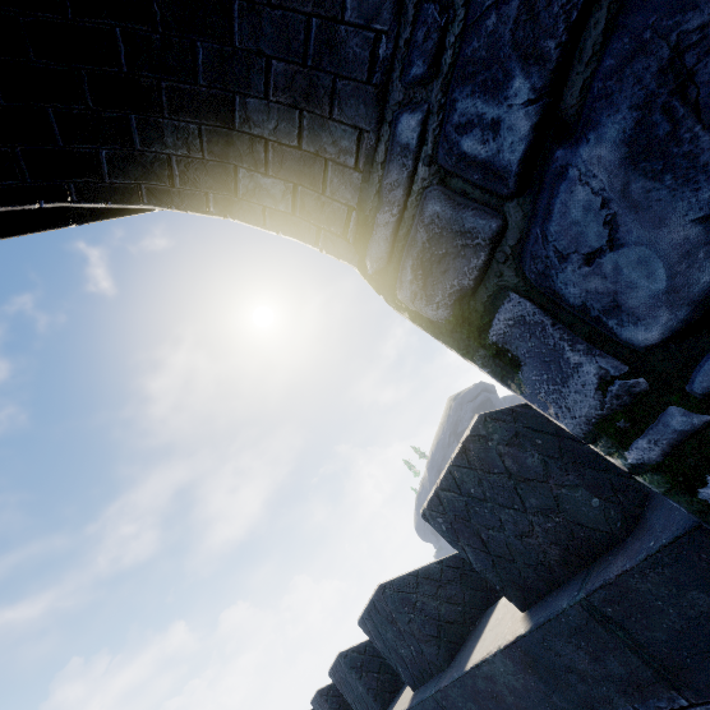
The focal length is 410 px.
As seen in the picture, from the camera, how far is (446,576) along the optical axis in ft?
15.7

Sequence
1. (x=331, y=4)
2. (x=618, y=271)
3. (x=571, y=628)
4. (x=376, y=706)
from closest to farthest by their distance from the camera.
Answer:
(x=618, y=271) → (x=331, y=4) → (x=571, y=628) → (x=376, y=706)

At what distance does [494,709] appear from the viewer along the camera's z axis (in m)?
3.33

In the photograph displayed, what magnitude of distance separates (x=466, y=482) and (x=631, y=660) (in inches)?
46.9

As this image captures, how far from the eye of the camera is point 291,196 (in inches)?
82.5

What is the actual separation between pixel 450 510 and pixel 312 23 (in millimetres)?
3086

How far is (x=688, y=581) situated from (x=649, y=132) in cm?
181

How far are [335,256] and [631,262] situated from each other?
1.33m

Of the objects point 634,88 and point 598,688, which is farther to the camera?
point 598,688

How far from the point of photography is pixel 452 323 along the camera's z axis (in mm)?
1799

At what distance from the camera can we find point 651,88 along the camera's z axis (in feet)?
3.42

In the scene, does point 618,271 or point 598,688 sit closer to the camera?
point 618,271

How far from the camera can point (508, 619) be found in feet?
10.8

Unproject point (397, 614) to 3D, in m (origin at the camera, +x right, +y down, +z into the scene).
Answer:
(0.46, 2.79, 4.52)

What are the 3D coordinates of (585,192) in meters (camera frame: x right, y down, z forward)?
(0.71, -0.51, 1.24)

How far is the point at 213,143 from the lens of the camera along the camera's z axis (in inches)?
79.8

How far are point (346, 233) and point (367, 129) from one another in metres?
0.48

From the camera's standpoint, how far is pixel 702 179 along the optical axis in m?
1.05

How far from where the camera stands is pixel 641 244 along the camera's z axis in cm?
120

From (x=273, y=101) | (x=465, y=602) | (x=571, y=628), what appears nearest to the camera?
(x=273, y=101)

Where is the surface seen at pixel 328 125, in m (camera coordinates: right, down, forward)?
(-0.12, -1.03, 1.79)

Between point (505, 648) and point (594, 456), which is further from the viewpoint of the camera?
point (505, 648)

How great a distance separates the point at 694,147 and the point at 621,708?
2.89 metres
